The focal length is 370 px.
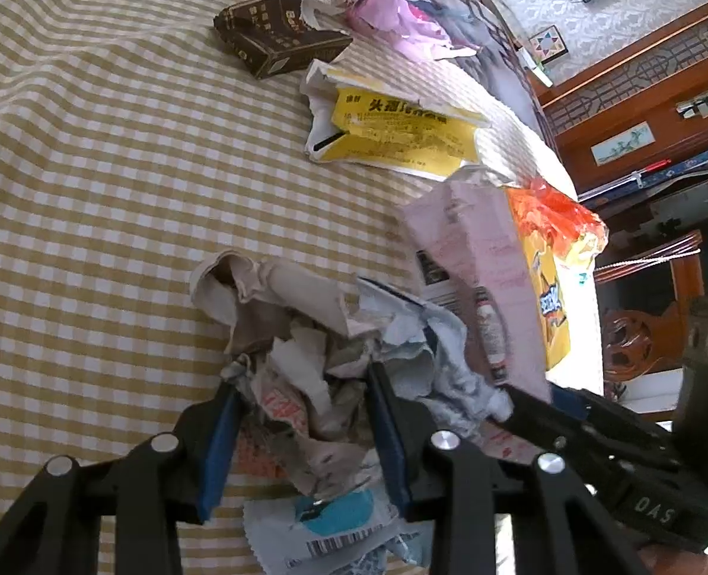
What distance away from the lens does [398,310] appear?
0.455 feet

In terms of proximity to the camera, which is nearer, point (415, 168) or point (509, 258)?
point (509, 258)

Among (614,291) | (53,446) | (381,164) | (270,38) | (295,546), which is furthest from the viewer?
(614,291)

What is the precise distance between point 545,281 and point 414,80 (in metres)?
0.188

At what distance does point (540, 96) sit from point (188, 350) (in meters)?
2.914

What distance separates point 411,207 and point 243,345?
119mm

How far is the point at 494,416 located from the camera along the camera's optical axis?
13.8 centimetres

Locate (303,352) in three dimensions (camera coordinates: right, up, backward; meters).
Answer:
(-0.014, -0.019, -0.104)

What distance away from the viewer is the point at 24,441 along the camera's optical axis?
8.1cm

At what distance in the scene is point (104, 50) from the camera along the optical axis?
121mm

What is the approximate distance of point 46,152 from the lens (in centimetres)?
10.3

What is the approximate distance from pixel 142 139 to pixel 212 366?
0.104m

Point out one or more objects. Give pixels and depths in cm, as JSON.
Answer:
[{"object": "yellow checked tablecloth", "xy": [12, 175], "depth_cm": 9.1}, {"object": "torn blue-white wrapper", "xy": [332, 549], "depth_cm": 12.4}, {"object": "dark brown box", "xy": [279, 36], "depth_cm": 16.7}, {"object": "yellow flattened packet", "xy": [392, 128], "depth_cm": 18.7}, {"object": "pink plastic bag", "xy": [392, 15], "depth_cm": 22.4}]

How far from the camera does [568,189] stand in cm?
42.2

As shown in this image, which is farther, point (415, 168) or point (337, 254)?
point (415, 168)

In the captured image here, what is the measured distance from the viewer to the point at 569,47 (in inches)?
77.59

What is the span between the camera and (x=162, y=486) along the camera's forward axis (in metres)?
0.060

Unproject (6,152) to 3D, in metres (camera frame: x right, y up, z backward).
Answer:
(-0.135, 0.054, -0.087)
